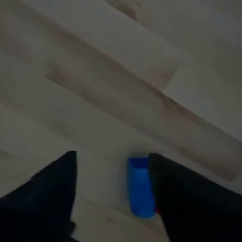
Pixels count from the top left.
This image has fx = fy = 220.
Prompt: I'd like to know the vertical offset, gripper frame, from my fingers' line to the small blue plastic brick @ <141, 187>.
Options: 7.8 cm down | 7.8 cm up
Response: 7.8 cm down

Prompt: If the gripper moves 5 cm in the direction it points, is it still short of the small blue plastic brick @ <141, 187>, or not?
Options: No | Yes
Response: Yes

Prompt: Looking at the image, is the small blue plastic brick @ <141, 187> situated on the gripper's left or right?
Options: right | left
Response: right

